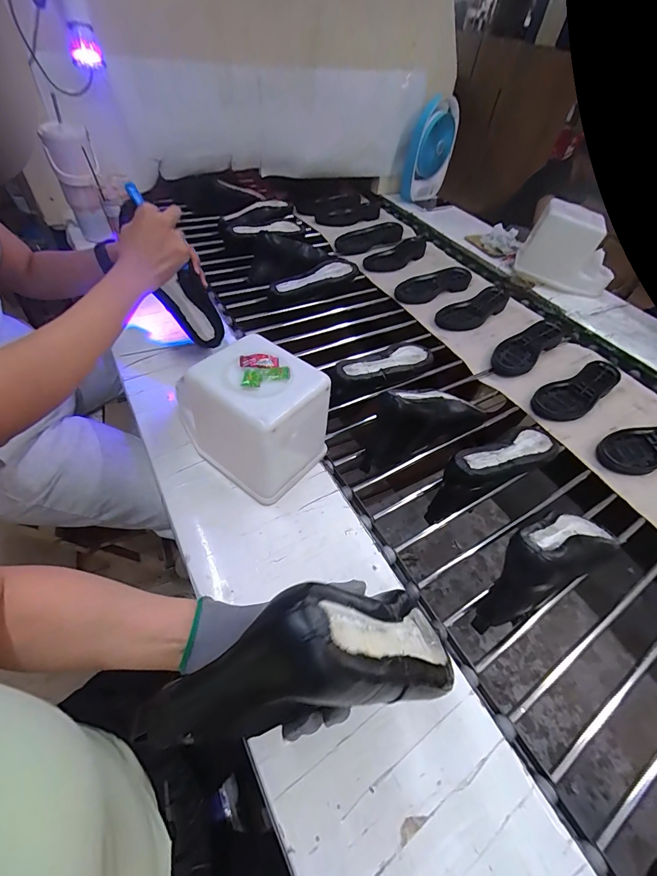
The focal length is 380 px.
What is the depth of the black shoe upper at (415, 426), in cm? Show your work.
Edge pixels: (359, 467), (481, 410)
Actual span ≈ 23.7 cm
Span in pixels = √((481 − 359)² + (467 − 410)²) = 135 px
Depth = focal length × actual span ÷ span in pixels = 380 × 23.7 ÷ 135 = 66.7 cm
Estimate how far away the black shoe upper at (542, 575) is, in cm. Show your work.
Edge pixels: (471, 623), (610, 533)
Actual span ≈ 22.6 cm
Span in pixels = √((610 − 471)² + (623 − 533)²) = 166 px
Depth = focal length × actual span ÷ span in pixels = 380 × 22.6 ÷ 166 = 51.7 cm
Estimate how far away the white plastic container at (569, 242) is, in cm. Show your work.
Edge pixels: (519, 248), (613, 278)
Actual span ≈ 27.3 cm
Span in pixels = √((613 − 519)² + (278 − 248)²) = 99 px
Depth = focal length × actual span ÷ span in pixels = 380 × 27.3 ÷ 99 = 104.8 cm
